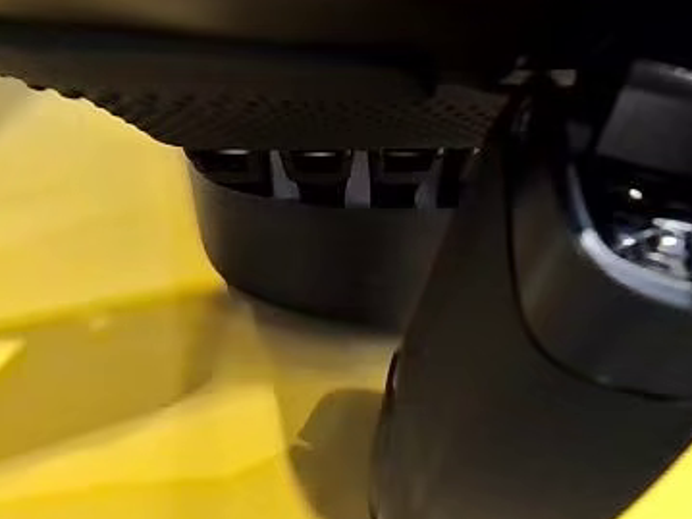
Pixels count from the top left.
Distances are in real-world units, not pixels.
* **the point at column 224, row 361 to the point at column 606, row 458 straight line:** 8.6 cm
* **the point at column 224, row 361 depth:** 12.9 cm
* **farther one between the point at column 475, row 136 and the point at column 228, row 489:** the point at column 228, row 489
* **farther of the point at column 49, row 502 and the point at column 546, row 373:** the point at column 49, row 502
